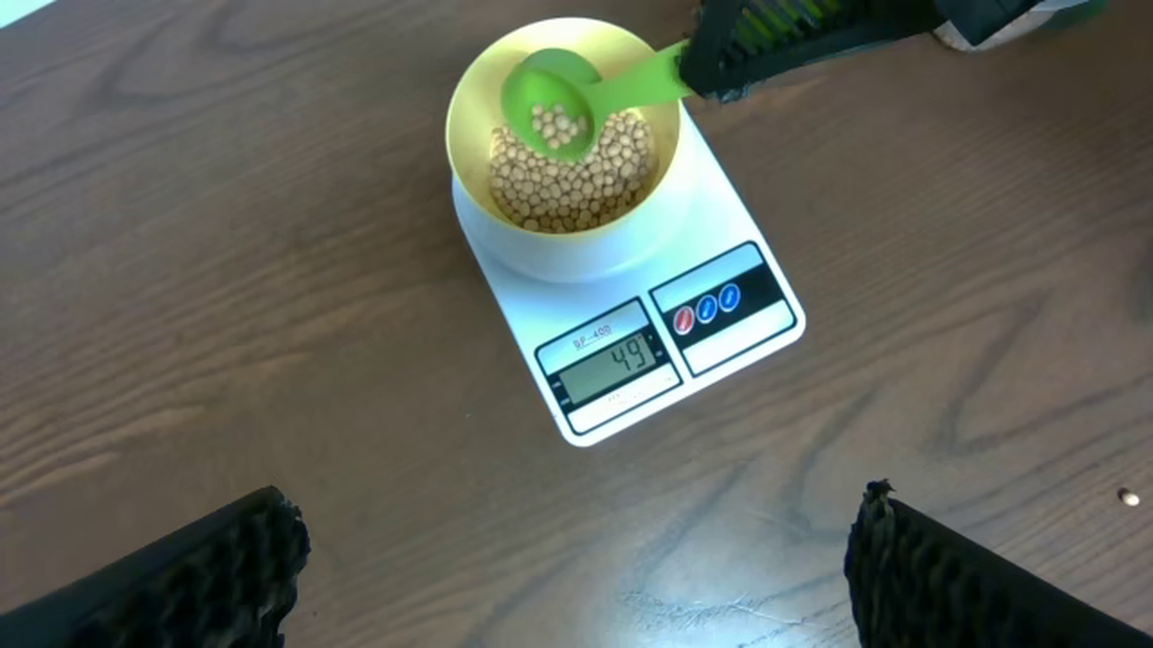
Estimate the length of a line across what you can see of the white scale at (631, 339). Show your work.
Real size ~ 14.9 cm
Opposite edges: (515, 337), (750, 220)
Apparent size = sqrt((750 - 515)**2 + (337 - 220)**2) = 263 px
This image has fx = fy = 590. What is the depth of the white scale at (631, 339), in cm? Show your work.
Depth = focal length * real size / apparent size = 590 * 14.9 / 263 = 33.4 cm
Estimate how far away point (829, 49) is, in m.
0.176
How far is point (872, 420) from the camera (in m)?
0.327
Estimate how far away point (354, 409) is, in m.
0.353
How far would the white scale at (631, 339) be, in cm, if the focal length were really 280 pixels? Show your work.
Depth = focal length * real size / apparent size = 280 * 14.9 / 263 = 15.9 cm
